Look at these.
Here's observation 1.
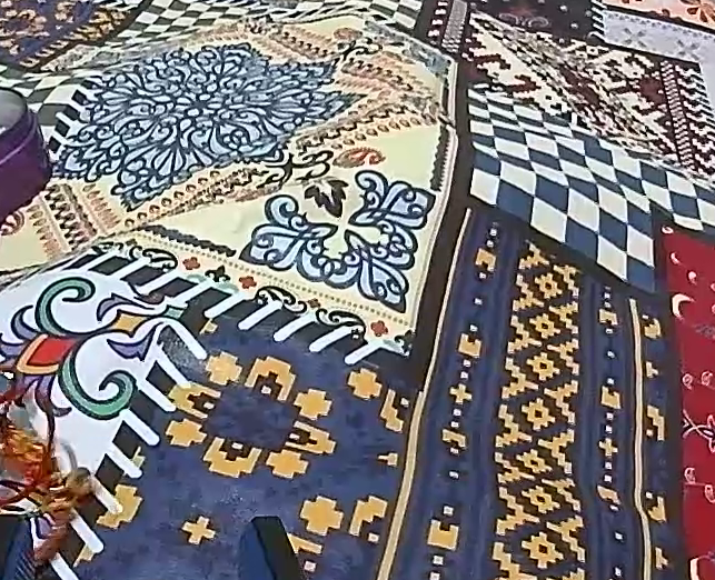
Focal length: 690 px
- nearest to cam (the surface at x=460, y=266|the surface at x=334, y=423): the surface at x=334, y=423
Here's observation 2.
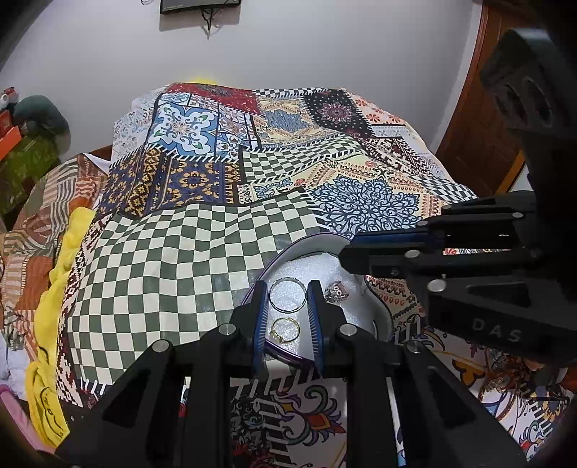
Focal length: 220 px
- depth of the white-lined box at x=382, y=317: 13.3cm
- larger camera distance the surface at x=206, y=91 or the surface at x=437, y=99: the surface at x=437, y=99
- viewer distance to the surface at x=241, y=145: 36.5cm
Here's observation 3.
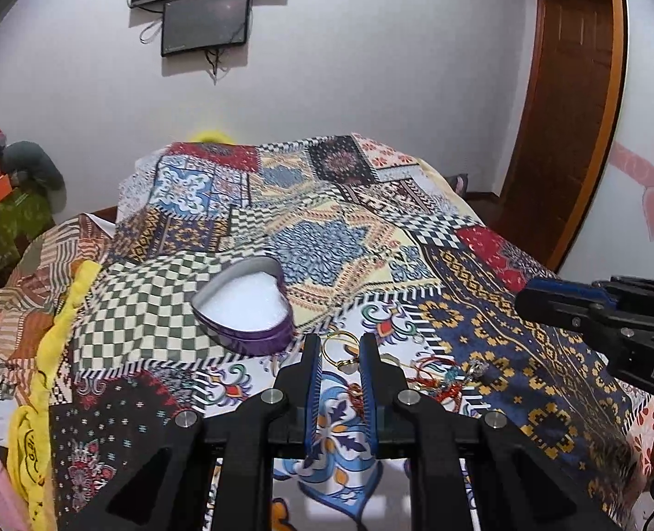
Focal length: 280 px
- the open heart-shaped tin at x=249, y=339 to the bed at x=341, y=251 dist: 16.3cm
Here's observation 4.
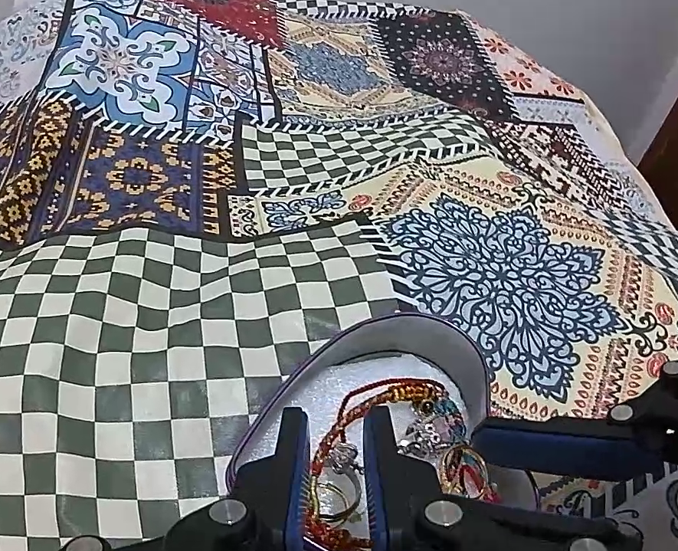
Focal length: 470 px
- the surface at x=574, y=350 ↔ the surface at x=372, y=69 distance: 46.8cm
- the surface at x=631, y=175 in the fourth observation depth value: 50.6cm
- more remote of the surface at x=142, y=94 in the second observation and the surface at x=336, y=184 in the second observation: the surface at x=142, y=94 in the second observation
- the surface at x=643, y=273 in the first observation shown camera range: 25.5cm
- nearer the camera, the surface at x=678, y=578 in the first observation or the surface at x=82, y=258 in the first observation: the surface at x=678, y=578 in the first observation
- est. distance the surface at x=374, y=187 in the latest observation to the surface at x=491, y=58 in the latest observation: 43.5cm
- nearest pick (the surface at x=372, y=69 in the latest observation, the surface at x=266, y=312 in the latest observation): the surface at x=266, y=312 in the latest observation
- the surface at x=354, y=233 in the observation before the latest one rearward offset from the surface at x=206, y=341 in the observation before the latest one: 11.3cm
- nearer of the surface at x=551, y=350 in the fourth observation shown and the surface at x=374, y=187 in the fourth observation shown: the surface at x=551, y=350 in the fourth observation shown
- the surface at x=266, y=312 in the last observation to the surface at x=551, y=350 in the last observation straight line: 13.7cm
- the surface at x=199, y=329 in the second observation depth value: 14.3cm
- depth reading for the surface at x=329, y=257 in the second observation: 16.7cm
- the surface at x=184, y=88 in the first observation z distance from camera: 30.4cm
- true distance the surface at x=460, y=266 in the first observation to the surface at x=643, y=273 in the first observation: 8.5cm
